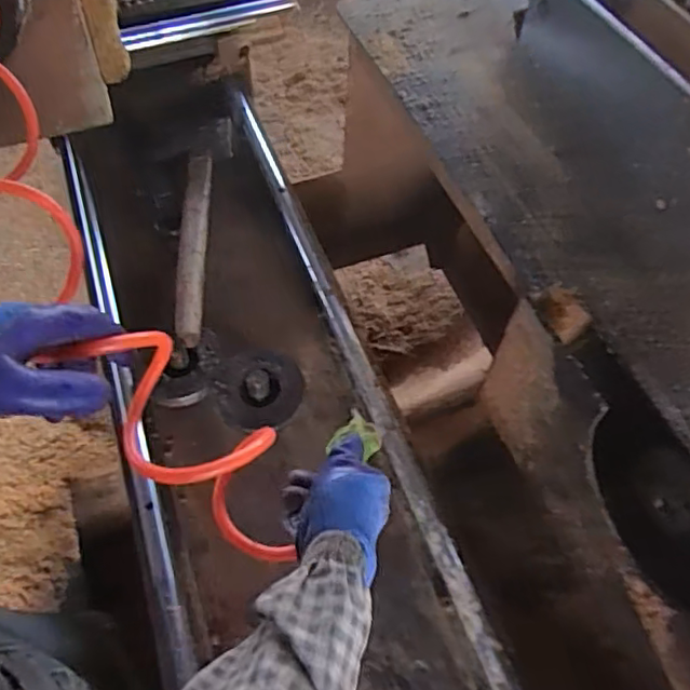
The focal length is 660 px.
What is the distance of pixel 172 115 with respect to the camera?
3.801 feet

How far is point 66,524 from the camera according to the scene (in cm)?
143.7

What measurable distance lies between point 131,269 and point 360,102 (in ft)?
1.467

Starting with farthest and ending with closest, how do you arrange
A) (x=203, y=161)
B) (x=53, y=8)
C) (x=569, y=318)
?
(x=203, y=161) → (x=569, y=318) → (x=53, y=8)

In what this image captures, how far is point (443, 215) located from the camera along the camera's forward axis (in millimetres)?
1327

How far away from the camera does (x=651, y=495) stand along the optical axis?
720mm

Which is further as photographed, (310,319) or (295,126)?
(295,126)

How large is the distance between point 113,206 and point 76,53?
0.296m

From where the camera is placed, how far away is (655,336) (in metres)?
0.714

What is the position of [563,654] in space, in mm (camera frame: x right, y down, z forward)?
(282, 401, 939)

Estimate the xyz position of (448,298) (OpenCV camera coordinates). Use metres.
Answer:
(0.257, -0.121, 1.685)

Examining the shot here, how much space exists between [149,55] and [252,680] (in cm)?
95.0

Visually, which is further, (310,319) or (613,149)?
(310,319)

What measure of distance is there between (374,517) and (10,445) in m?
1.280

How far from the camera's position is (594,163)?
0.762 metres

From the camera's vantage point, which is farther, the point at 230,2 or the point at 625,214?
the point at 230,2

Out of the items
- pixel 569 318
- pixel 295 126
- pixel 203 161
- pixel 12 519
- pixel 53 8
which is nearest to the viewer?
pixel 53 8

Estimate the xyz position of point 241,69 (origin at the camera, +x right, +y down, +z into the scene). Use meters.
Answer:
(-0.176, -0.470, 1.077)

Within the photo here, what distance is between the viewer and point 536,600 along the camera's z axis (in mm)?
969

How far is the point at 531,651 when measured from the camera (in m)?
0.963

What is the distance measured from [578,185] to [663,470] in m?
0.329

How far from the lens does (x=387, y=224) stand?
4.465 ft

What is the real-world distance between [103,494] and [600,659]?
115.2 cm
